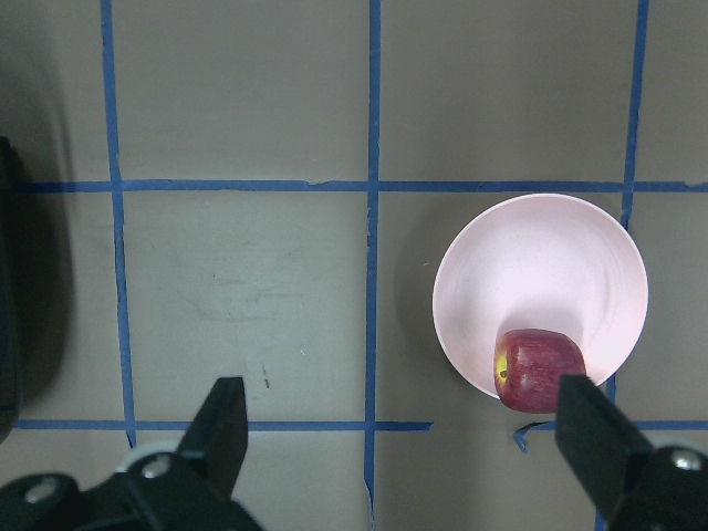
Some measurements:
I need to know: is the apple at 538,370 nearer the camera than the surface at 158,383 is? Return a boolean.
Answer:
true
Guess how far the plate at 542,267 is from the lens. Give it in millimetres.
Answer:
492
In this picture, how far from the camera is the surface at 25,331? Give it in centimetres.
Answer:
49.9
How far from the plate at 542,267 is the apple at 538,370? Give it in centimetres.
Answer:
10.9
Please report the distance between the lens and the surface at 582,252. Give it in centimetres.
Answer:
48.8
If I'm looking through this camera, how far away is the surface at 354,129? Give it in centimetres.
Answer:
47.6
